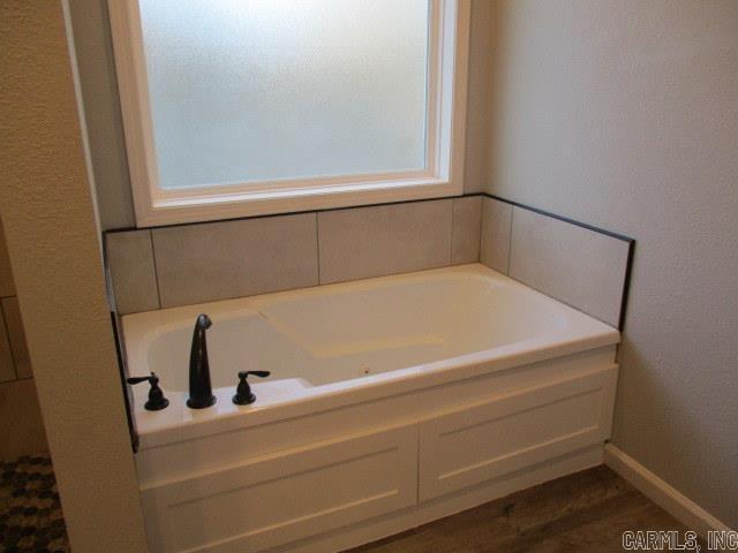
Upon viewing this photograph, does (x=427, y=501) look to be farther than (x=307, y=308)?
No

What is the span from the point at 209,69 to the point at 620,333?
5.68 feet

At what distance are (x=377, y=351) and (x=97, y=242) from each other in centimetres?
156

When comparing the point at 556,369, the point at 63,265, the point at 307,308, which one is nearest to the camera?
the point at 63,265

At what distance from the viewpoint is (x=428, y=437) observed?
186cm

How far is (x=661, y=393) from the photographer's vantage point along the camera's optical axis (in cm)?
198

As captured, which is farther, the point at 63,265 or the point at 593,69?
the point at 593,69

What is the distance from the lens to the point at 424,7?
2.49 meters

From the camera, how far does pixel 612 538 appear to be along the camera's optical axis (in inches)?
74.6

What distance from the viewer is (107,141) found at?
205 centimetres

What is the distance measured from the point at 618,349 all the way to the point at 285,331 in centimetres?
122

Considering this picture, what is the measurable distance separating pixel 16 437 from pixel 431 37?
7.46ft

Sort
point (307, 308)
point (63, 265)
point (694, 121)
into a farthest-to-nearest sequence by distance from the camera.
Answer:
point (307, 308)
point (694, 121)
point (63, 265)

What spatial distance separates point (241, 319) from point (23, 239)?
1.18 metres

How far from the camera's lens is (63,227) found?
116 cm

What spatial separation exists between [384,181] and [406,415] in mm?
1131

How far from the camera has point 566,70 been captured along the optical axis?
2.17 m

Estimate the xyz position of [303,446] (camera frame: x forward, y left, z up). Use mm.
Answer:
(1715, 184, -479)

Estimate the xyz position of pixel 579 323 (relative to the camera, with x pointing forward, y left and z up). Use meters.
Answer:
(2.16, -0.75, -0.17)

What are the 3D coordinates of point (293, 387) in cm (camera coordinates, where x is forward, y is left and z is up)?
(173, 22, -32)

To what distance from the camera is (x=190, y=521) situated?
5.41 ft

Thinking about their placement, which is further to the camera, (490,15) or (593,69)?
(490,15)

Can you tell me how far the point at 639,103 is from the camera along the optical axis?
189 cm
